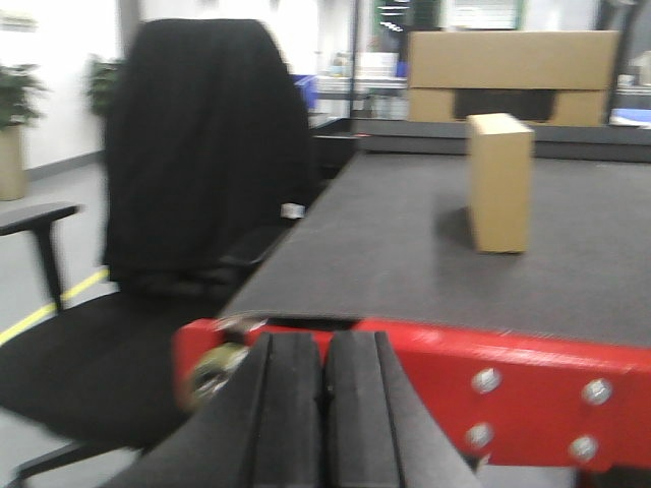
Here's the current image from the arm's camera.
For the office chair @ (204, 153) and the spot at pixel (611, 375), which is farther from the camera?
The office chair @ (204, 153), it's more distant.
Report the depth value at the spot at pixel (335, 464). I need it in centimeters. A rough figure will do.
Its depth is about 7 cm.
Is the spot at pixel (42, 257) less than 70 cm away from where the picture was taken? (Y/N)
N
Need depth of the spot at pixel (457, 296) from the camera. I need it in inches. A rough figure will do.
Roughly 19 in.
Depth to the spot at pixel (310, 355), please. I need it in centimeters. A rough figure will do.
Somewhere near 9 cm.
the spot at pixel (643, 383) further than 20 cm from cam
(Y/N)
Y
